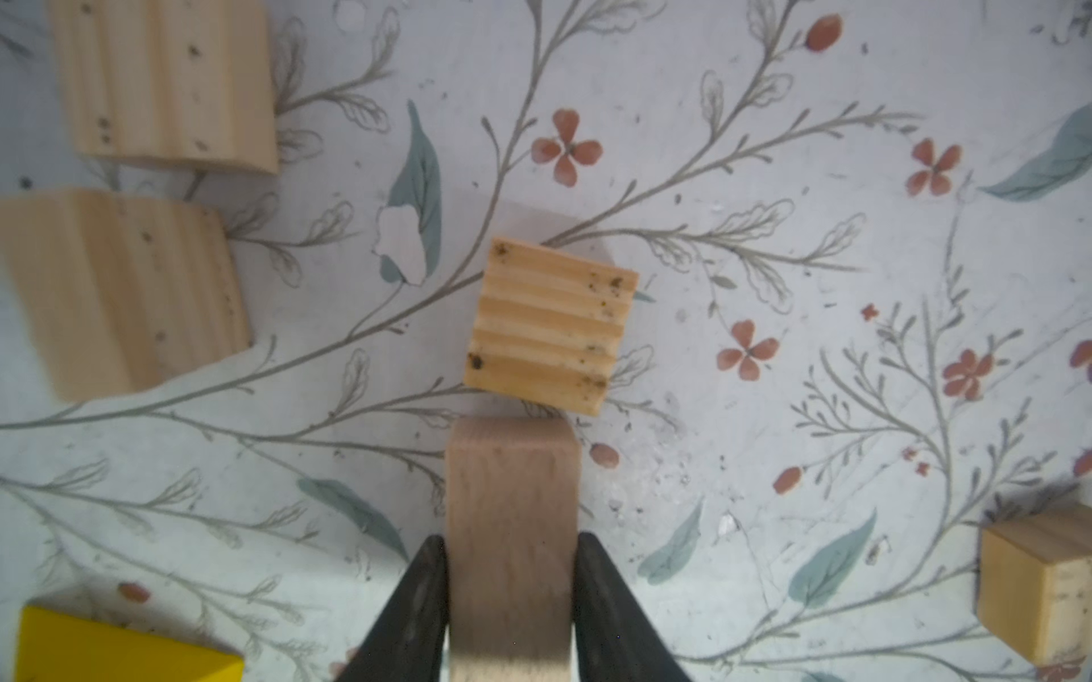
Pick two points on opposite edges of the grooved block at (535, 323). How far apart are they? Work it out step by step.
True size ~ 2.9 cm
Edge pixels: (477, 309), (619, 344)
Size in the image = sqrt((619 - 477)**2 + (344 - 309)**2) = 146 px
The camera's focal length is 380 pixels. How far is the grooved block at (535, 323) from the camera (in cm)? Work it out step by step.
Distance from the camera = focal length * true size / size in the image = 380 * 2.9 / 146 = 7.5 cm
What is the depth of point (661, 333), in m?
0.092
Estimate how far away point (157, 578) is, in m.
0.101
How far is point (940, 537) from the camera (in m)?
0.106
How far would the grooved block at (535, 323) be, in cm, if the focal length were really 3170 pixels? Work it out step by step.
Distance from the camera = focal length * true size / size in the image = 3170 * 2.9 / 146 = 63.0 cm
